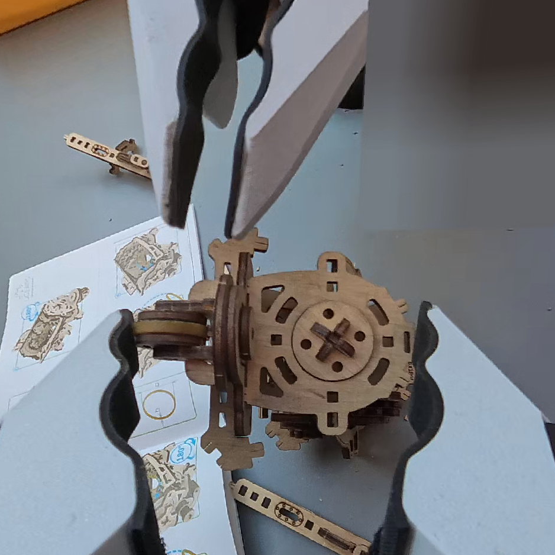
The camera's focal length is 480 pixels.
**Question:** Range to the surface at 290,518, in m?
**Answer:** ~0.193 m

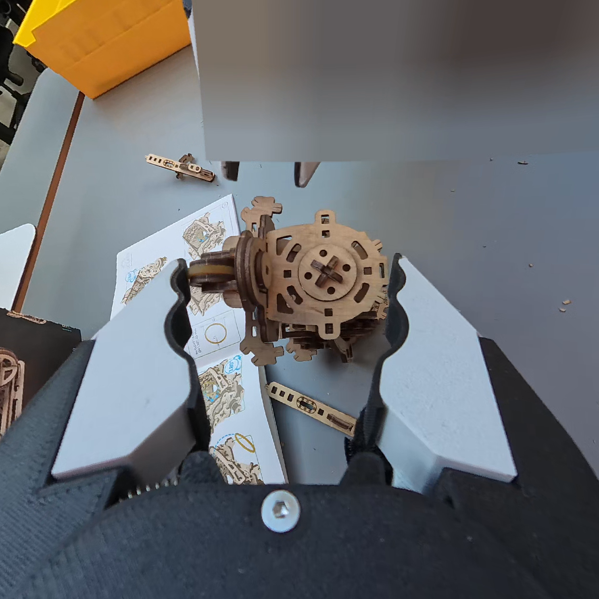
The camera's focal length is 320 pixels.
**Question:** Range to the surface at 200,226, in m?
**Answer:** ~0.299 m

